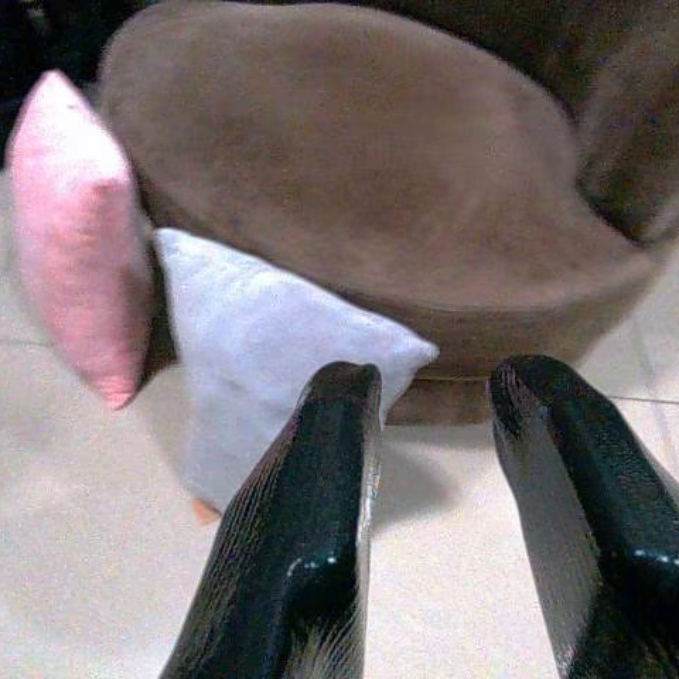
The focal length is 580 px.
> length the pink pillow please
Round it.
46 cm
